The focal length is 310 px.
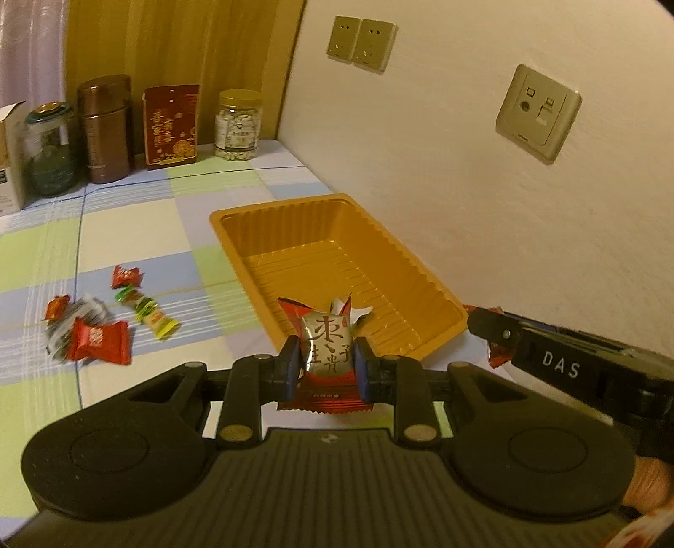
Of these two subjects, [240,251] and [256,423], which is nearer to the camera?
[256,423]

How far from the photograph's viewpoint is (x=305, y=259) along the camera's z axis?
1.422 ft

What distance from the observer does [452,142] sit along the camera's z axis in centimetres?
36.3

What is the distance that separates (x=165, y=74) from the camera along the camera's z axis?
1.590 ft

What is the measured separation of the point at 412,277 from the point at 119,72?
0.641 meters

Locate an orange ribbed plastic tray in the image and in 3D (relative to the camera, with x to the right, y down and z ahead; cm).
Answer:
(236, 219), at (-11.3, -5.9, 37.6)

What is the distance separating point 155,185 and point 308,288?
1.145 feet

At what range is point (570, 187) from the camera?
251 mm

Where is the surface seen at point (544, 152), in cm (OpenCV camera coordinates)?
(23.1, -12.2, 26.2)

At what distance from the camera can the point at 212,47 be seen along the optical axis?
1.634 feet

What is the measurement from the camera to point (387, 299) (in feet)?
1.337

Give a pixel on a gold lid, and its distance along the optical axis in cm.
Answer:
(240, 99), 53.6 cm

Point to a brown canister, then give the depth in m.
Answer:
[104,131], 0.414 m

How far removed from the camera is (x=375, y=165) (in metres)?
0.493

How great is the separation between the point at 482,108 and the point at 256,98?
0.438 m

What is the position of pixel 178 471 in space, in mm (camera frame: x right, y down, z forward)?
(-28, 38, 45)

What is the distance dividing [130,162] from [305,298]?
0.445m

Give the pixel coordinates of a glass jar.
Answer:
(51, 152)

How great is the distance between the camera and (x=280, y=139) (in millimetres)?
737

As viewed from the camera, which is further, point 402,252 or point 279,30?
point 279,30

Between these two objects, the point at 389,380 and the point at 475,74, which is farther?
the point at 475,74

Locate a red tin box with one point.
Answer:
(171, 127)
